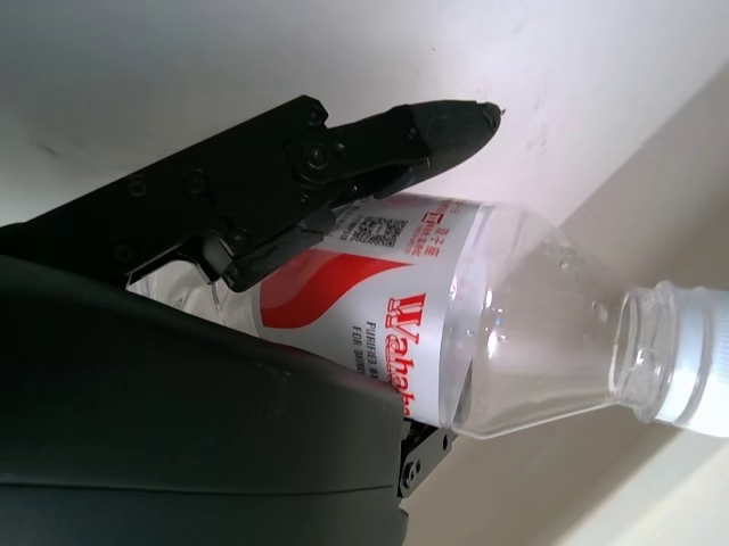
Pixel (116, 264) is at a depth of 6.1 centimetres.
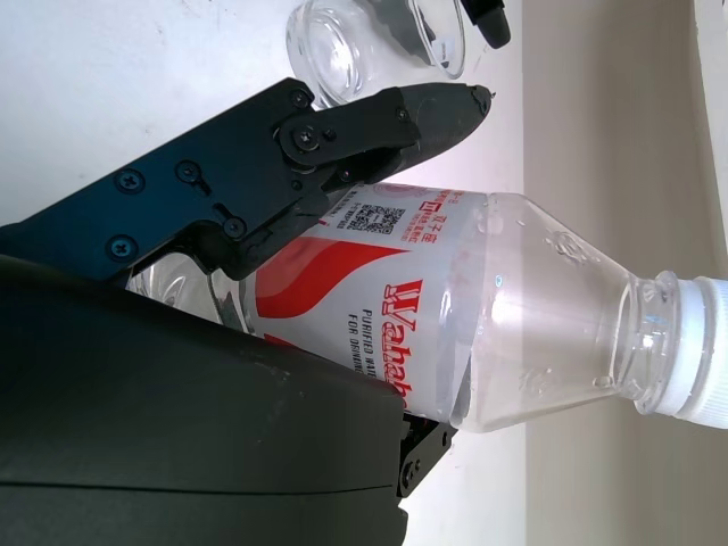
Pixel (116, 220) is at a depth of 5.9 centimetres.
